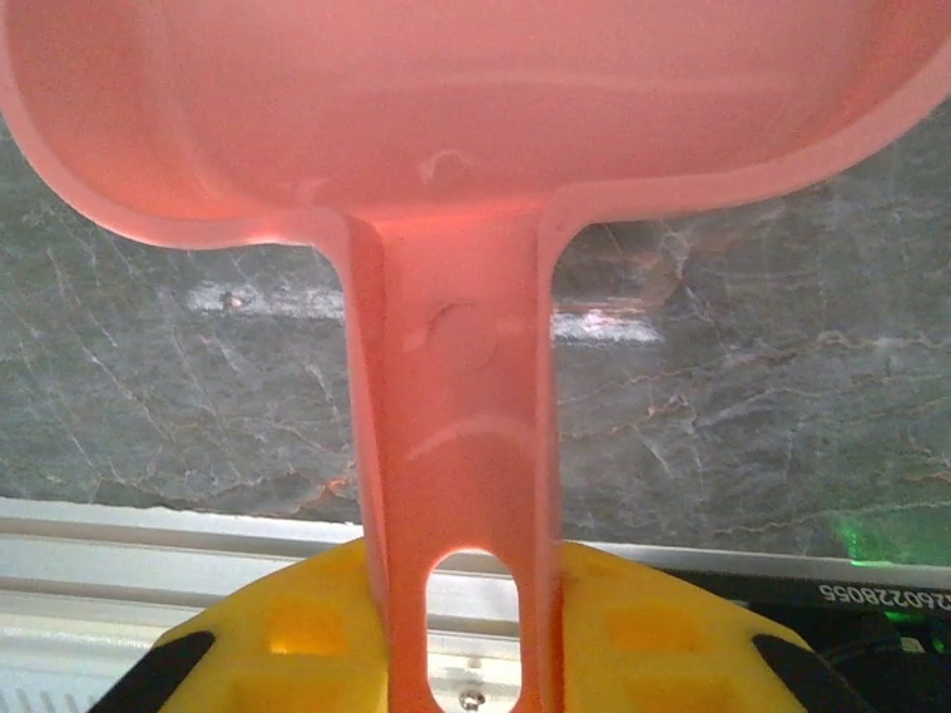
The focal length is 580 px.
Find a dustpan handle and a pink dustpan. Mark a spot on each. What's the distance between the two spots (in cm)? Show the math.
Dustpan handle: pixel (448, 303), depth: about 7.1 cm
Pink dustpan: pixel (431, 141), depth: about 10.8 cm
Offset across the image: about 3.4 cm
Depth offset = 10.8 - 7.1 = 3.7 cm
Straight-line distance = sqrt(offset across the image^2 + depth offset^2) = sqrt(3.4^2 + 3.7^2) = 5.0 cm
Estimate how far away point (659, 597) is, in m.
0.07
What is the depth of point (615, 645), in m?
0.07
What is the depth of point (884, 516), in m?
0.17
